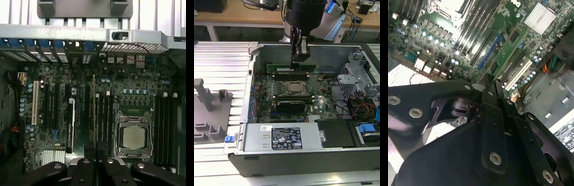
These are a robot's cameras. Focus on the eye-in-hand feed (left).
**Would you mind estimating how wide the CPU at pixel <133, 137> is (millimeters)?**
Approximately 43 millimetres.

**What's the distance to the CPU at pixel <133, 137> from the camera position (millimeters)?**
Estimated at 345 millimetres.

